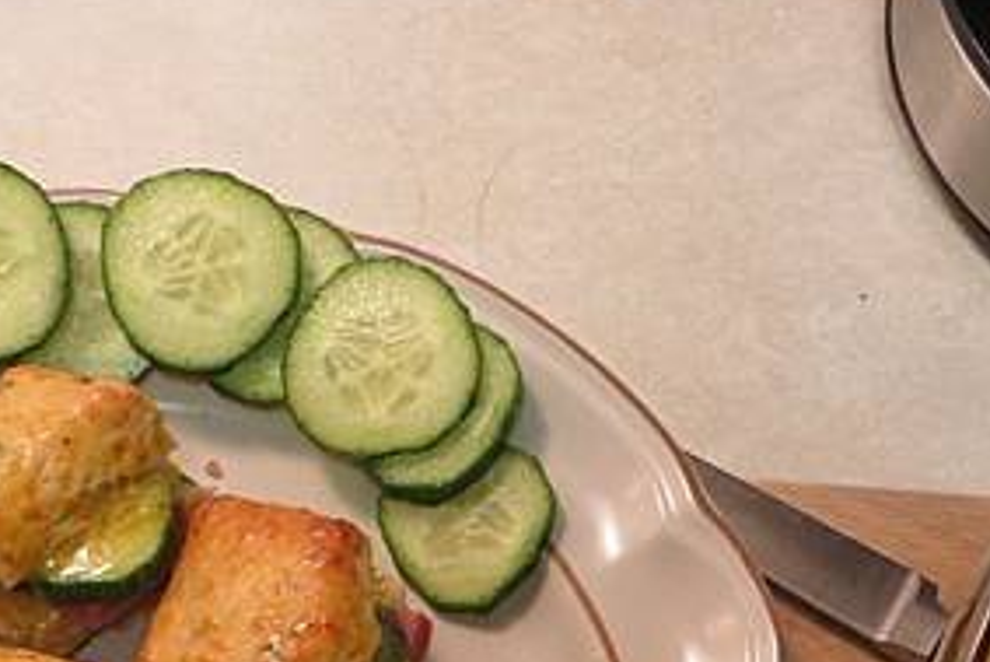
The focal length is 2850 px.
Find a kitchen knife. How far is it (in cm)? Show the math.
Position in the image: (830, 569)
Opposite edges: (687, 460), (935, 646)
Size in the image = sqrt((935 - 687)^2 + (646 - 460)^2) = 310 px
Real size: about 6.1 cm
Depth = focal length * real size / size in the image = 2850 * 6.1 / 310 = 56.1 cm
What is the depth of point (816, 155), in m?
0.651
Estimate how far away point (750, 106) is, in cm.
65.8
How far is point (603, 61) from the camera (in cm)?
66.2
